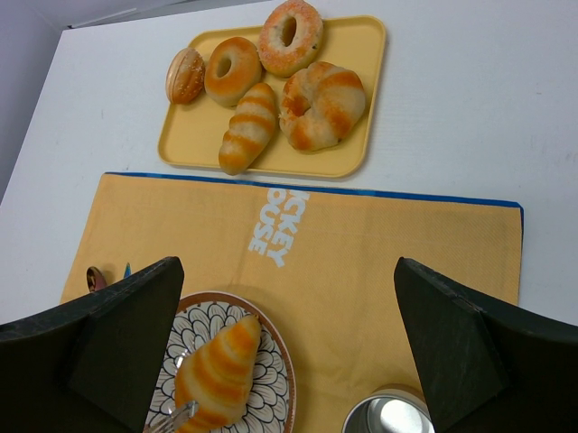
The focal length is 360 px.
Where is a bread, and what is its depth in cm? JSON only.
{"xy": [254, 122], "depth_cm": 43.3}
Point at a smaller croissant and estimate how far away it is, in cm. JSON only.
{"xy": [215, 374], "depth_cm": 34.7}
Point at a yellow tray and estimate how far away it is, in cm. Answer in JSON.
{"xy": [195, 126], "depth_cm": 51.8}
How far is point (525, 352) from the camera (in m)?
0.067
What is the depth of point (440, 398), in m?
0.104
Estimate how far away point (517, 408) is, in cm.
7.0
